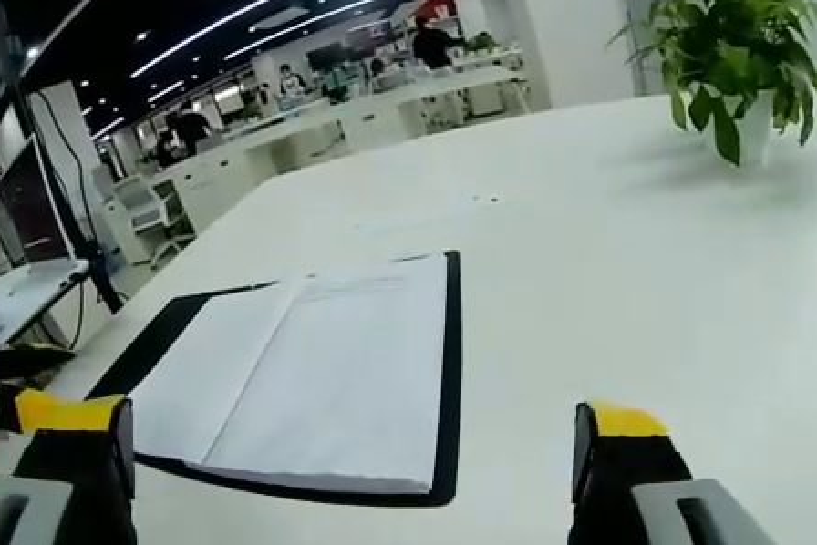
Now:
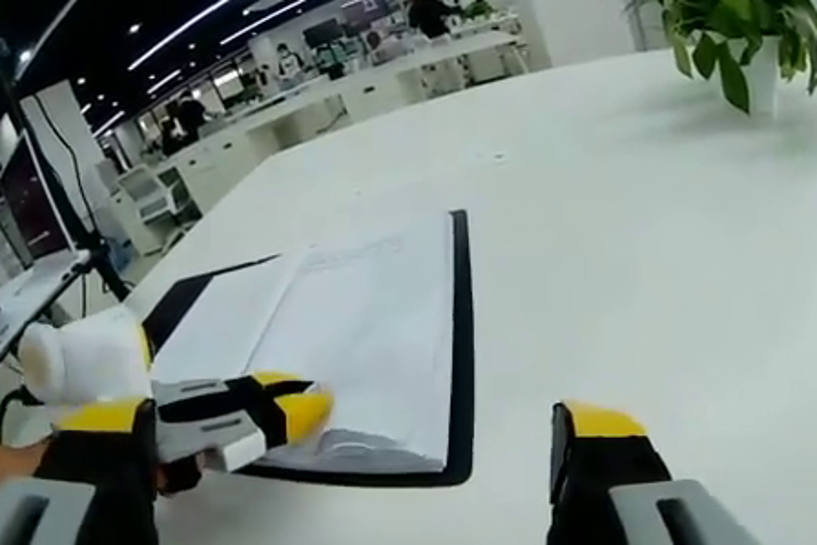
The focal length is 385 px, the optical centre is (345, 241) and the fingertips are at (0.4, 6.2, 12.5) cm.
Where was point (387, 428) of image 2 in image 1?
[376, 453]
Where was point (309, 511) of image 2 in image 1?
[297, 525]
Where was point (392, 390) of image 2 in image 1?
[383, 418]
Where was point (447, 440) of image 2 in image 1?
[433, 465]
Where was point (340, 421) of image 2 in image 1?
[330, 445]
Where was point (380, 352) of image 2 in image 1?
[372, 383]
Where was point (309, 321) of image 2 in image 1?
[304, 350]
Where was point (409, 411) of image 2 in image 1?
[398, 437]
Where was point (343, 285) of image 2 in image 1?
[339, 317]
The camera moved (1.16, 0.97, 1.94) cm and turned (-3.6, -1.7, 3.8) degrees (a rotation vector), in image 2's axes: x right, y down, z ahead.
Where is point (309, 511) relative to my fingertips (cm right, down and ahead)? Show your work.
Match in image 1: (297, 525)
Lens distortion: too large to triangulate
Estimated depth ≈ 19.9 cm
Right of the camera ≈ -2.3 cm
Down from the camera ≈ 17.1 cm
Offset = (right, down, depth) - fingertips = (-2.3, 17.1, 19.9) - (0.4, 6.2, 12.5) = (-2.7, 10.9, 7.4) cm
If I closed now, would that point be between the fingertips? no
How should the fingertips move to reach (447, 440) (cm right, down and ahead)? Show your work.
Match in image 1: (433, 465)
Lens distortion: too large to triangulate
Estimated depth ≈ 20.1 cm
Right of the camera ≈ 6.0 cm
Down from the camera ≈ 11.8 cm
Offset = (right, down, depth) - fingertips = (6.0, 11.8, 20.1) - (0.4, 6.2, 12.5) = (5.6, 5.6, 7.6) cm
If I closed now, would that point be between the fingertips? no
